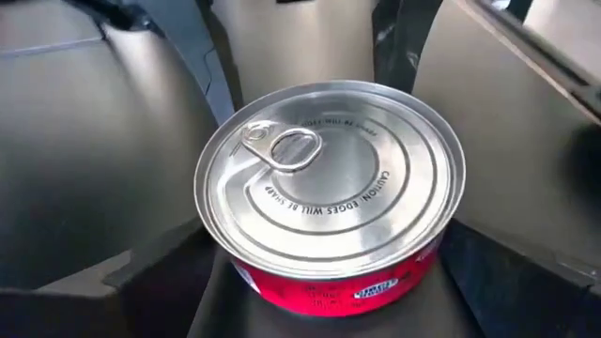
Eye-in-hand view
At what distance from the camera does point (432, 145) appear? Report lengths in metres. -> 0.088 m
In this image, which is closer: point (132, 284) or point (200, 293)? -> point (132, 284)
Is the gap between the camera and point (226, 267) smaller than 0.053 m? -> no
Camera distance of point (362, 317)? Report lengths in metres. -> 0.092 m
